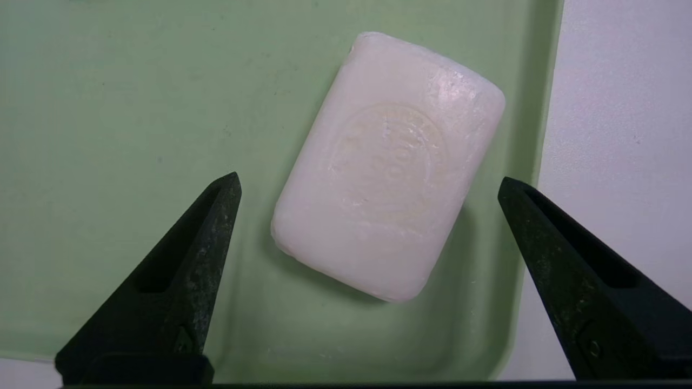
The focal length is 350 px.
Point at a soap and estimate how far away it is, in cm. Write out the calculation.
Location: (386, 167)
Opposite edges: (334, 278), (439, 54)
Apparent span = √((439 − 334)² + (278 − 54)²) = 247 px
True span ≈ 8.4 cm
Distance from the camera = focal length × true span / apparent span = 350 × 8.4 / 247 = 11.9 cm
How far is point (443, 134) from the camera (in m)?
0.118
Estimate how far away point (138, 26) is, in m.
0.144
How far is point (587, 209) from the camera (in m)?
0.147
